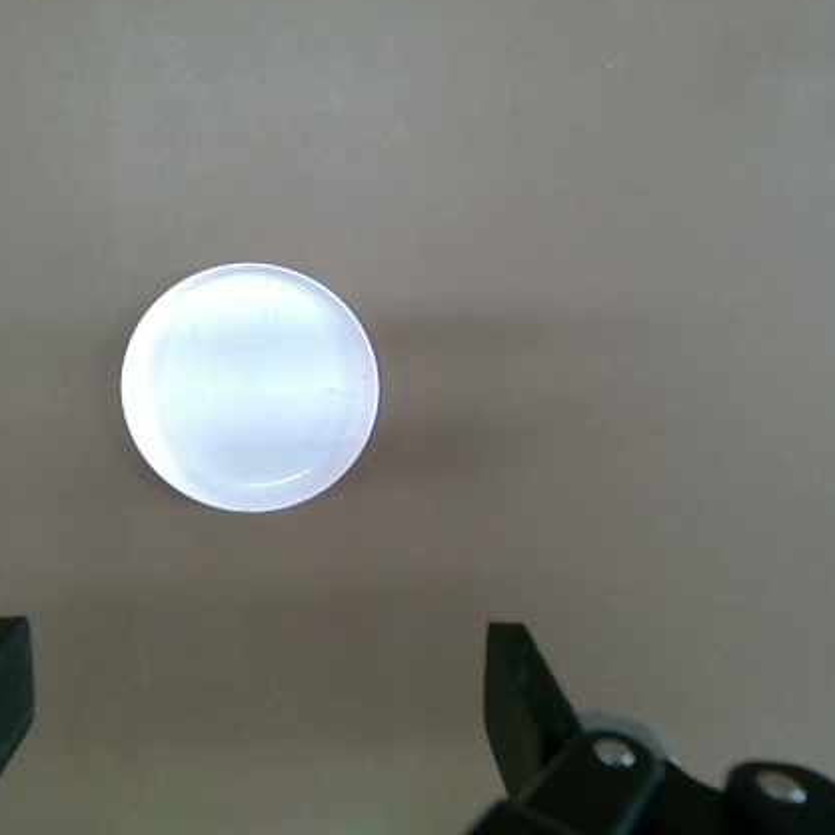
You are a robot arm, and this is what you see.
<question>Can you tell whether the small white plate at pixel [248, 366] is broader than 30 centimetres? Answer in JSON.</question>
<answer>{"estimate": false}</answer>
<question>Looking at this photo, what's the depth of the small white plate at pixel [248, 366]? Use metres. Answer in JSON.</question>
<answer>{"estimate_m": 0.571}</answer>
